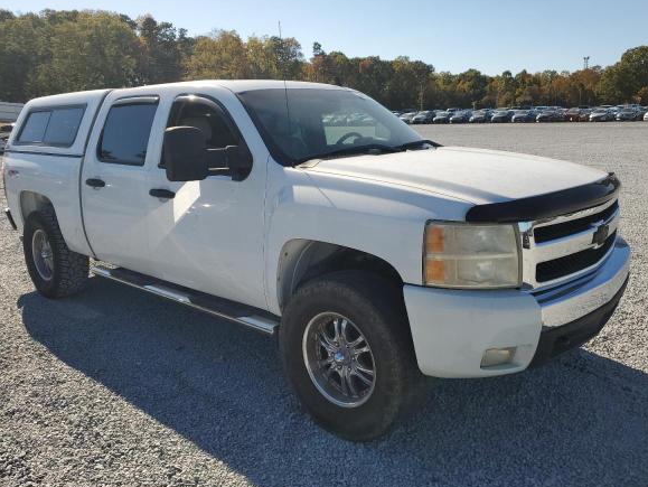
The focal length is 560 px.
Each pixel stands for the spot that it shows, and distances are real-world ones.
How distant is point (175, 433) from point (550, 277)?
2.17 m

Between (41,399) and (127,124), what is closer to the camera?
(41,399)

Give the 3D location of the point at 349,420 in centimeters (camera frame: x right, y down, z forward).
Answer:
(14, 93, 297)

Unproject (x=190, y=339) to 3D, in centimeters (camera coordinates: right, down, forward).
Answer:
(-106, 77, 444)

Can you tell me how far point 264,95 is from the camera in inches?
148

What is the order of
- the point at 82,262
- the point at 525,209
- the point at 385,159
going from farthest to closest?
the point at 82,262
the point at 385,159
the point at 525,209

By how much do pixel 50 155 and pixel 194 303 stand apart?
247 cm

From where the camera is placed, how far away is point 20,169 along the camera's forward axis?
17.9 ft

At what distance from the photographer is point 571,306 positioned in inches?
106

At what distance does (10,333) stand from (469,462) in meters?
3.86

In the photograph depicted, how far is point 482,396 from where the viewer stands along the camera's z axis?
346 centimetres

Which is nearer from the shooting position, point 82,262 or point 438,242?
point 438,242

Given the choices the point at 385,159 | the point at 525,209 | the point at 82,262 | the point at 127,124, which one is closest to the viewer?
the point at 525,209

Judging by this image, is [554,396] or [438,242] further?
[554,396]

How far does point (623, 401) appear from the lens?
10.9ft

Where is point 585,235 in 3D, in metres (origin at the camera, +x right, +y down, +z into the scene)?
(1.34, -0.04, 2.86)

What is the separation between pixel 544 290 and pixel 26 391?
3.26 metres

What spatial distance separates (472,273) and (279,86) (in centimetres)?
217

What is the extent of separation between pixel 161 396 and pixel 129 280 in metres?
1.20

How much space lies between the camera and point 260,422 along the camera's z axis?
323 centimetres

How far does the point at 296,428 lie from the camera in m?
3.17

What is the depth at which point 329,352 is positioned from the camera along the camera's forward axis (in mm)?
3066

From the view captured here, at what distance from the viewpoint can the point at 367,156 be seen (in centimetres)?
345
